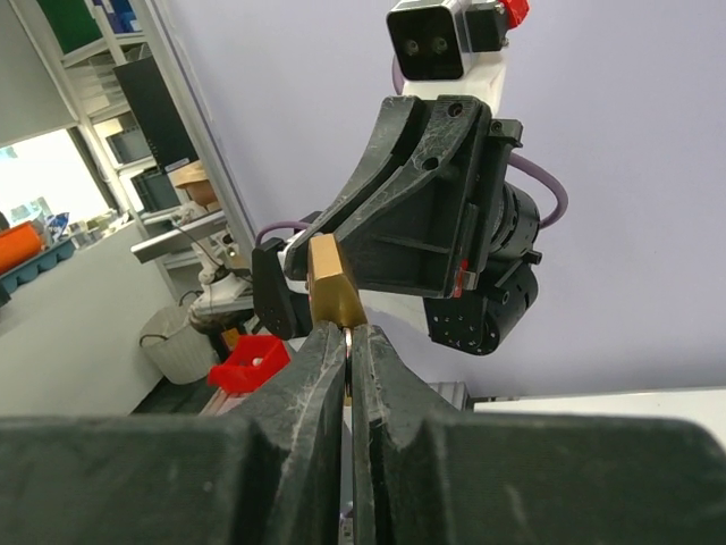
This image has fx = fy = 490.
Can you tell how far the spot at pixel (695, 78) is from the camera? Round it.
0.59 meters

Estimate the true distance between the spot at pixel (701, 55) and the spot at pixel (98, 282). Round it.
2.78 meters

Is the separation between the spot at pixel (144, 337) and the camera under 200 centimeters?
no

